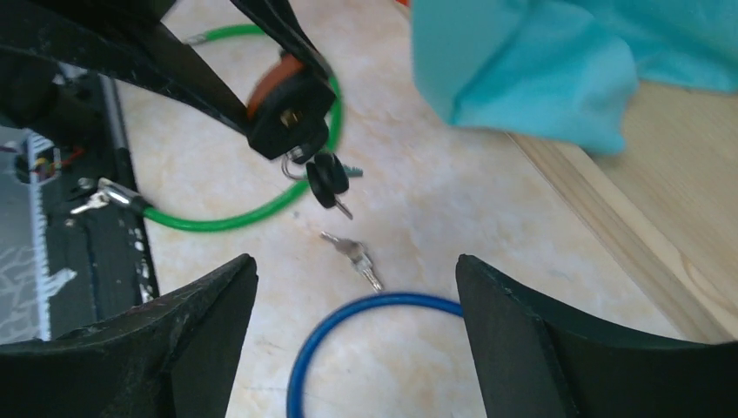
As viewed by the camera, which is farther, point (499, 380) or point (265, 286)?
point (265, 286)

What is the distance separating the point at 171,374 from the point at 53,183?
525 millimetres

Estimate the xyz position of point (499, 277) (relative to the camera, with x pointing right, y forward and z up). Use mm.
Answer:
(41, 117, -20)

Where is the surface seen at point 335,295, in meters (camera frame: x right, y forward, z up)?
(-0.032, 0.360, -0.080)

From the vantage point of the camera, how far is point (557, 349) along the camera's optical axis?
0.074 metres

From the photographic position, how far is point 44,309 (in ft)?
1.331

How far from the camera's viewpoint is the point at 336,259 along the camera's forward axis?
372mm

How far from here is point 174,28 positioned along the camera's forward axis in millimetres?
542

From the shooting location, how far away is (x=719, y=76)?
13.61 inches

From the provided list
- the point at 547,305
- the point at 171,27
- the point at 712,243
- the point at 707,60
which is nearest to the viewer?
the point at 547,305

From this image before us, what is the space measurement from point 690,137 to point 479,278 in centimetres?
35.8

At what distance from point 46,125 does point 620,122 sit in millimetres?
629

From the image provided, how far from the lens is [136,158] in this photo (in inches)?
18.48

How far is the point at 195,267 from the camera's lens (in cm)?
39.8

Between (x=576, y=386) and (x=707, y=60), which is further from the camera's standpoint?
(x=707, y=60)

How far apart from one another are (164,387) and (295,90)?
126mm

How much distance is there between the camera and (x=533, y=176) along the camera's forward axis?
366mm

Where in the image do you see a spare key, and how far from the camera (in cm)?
(329, 182), 17.6 cm
